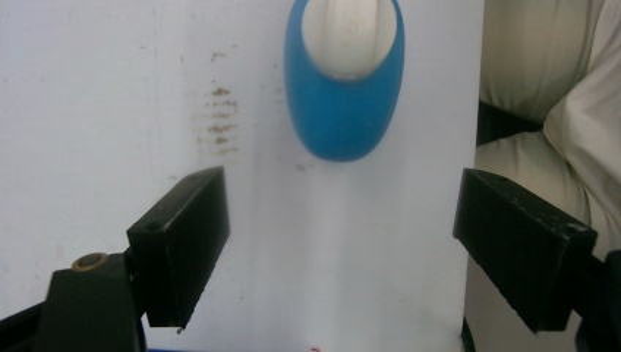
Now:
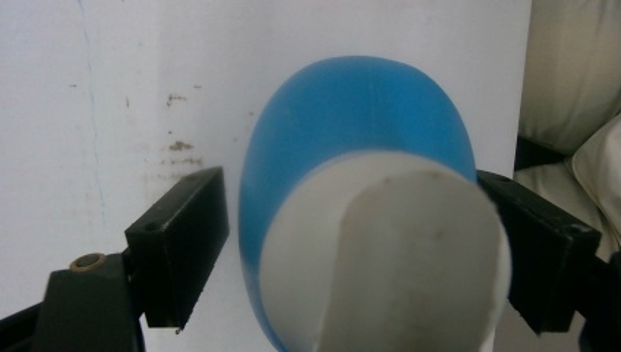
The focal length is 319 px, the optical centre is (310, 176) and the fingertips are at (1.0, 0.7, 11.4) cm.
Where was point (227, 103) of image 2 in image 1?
[257, 58]
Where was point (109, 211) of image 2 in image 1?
[165, 144]
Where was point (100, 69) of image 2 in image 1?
[162, 34]
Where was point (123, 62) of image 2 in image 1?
[180, 28]
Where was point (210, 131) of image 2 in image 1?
[243, 80]
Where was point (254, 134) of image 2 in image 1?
[277, 81]
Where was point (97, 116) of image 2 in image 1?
[159, 70]
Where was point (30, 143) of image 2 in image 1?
[107, 91]
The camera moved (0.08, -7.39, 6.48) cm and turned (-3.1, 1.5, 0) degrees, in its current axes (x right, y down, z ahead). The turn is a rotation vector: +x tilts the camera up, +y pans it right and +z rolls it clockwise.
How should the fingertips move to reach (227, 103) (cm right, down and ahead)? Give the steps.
In image 1: (257, 58)
Lens distortion: small
Corrected for the turn = (257, 58) rotated by (3.1, -1.5, 0) degrees = (247, 37)
Parallax in y = 37 - 103 = -66 px
Pixels from centre = 37 - 176 = -139 px
Depth = (focal length * move down - pixels from centre * move ahead) / parallax = (319 * (-7.39) - (-139) * 6.48) / (-66) = (-2357.41 - (-900.72)) / (-66) = -1456.69 / (-66) = 22.1 cm
Right of the camera = (x - centre x) * depth / focal length = (227 - 310) * 22.1 / 319 = -5.8 cm
Down from the camera = (y - centre y) * depth / focal length = (103 - 176) * 22.1 / 319 = -5.1 cm
Offset = (right, down, depth) - fingertips = (-5.8, -5.1, 22.1) - (1.0, 0.7, 11.4) = (-6.8, -5.8, 10.7) cm
Is that point where the fingertips would close? no
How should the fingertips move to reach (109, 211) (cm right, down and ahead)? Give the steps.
In image 1: (165, 144)
Lens distortion: small
Corrected for the turn = (165, 144) rotated by (3.1, -1.5, 0) degrees = (154, 126)
Parallax in y = 126 - 211 = -85 px
Pixels from centre = 126 - 176 = -50 px
Depth = (focal length * move down - pixels from centre * move ahead) / parallax = (319 * (-7.39) - (-50) * 6.48) / (-85) = (-2357.41 - (-324)) / (-85) = -2033.41 / (-85) = 23.9 cm
Right of the camera ~ -15.2 cm
Down from the camera ~ 2.7 cm
Offset = (right, down, depth) - fingertips = (-15.2, 2.7, 23.9) - (1.0, 0.7, 11.4) = (-16.2, 2.0, 12.5) cm
Is that point where the fingertips would close? no
